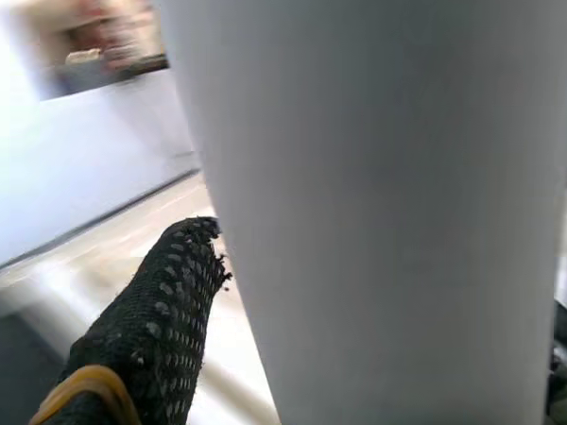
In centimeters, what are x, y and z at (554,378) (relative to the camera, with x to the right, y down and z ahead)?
(4.5, 2.7, 6.4)

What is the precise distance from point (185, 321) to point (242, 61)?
1.80 inches

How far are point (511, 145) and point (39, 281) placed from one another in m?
0.419

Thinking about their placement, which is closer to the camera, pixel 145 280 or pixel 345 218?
pixel 345 218

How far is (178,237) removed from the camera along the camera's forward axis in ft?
0.271

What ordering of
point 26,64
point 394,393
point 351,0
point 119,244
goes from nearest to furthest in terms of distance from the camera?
point 351,0 < point 394,393 < point 119,244 < point 26,64

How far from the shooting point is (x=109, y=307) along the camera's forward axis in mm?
66

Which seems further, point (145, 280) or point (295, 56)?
point (145, 280)

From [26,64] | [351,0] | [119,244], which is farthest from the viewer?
[26,64]

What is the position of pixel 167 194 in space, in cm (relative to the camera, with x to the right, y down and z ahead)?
(-15.2, -2.5, 50.5)

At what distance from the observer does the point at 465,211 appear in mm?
48

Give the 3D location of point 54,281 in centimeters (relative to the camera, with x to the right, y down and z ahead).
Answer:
(-21.6, 6.6, 36.2)

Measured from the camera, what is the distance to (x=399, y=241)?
49 millimetres

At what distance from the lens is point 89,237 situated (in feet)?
1.424

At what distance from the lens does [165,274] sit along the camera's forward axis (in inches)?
2.77

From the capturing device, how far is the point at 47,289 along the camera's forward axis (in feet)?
1.162

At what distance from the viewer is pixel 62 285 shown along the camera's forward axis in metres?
0.357

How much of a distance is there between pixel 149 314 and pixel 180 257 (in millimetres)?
16

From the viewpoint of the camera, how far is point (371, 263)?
0.051 metres

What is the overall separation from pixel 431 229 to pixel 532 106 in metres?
0.019

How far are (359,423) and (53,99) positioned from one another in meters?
0.972

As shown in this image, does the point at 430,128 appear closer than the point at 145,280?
Yes
